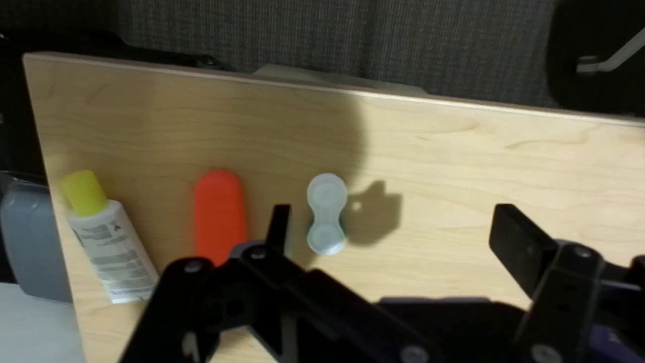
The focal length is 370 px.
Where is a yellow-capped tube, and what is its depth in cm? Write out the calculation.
Position in the image: (113, 247)
Edges: (83, 250), (131, 224)
Apparent size = √((131 − 83)² + (250 − 224)²) = 55 px
Physical size ≈ 4.0 cm
Distance from the camera = focal length × physical size ÷ apparent size = 370 × 4.0 ÷ 55 = 26.9 cm
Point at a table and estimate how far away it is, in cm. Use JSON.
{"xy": [478, 166], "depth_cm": 28.0}
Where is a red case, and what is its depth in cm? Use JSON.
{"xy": [220, 211], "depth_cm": 27.6}
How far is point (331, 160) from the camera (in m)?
0.280
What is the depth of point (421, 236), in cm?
30.4
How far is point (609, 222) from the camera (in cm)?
29.8
